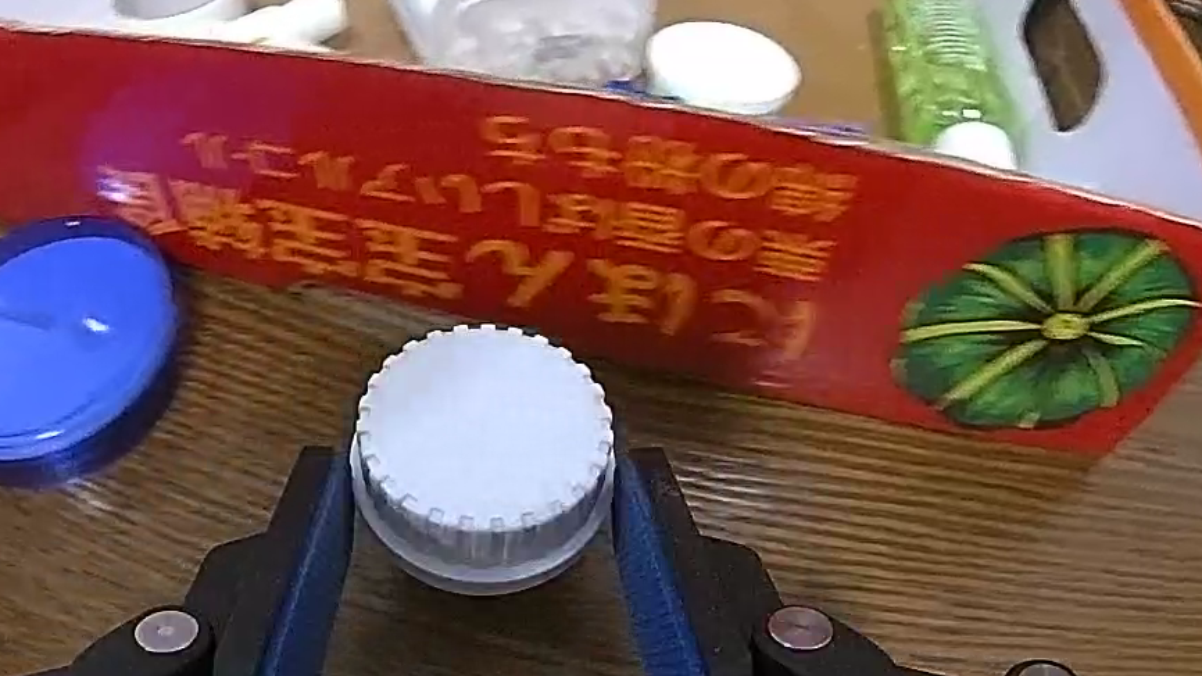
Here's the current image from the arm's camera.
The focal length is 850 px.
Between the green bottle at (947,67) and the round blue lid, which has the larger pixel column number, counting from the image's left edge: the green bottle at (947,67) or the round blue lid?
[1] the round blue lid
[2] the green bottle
2
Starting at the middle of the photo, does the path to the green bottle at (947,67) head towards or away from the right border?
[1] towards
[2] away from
1
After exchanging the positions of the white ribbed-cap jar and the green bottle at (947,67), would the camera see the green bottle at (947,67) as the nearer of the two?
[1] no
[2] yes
2
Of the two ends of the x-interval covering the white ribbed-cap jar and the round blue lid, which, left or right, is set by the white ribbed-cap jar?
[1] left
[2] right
2
